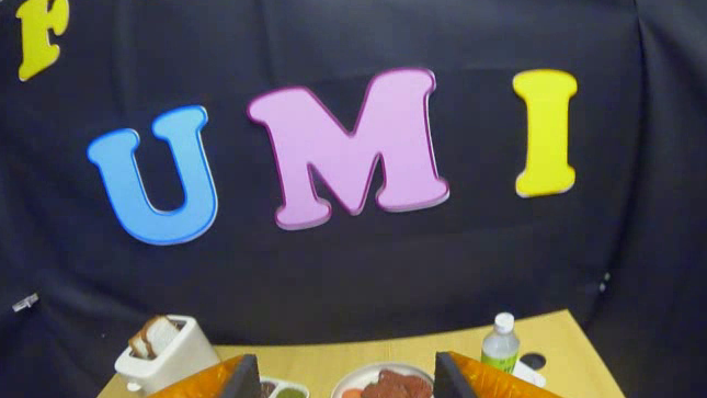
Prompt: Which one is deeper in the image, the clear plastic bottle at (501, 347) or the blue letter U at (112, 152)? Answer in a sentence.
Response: The blue letter U is farther.

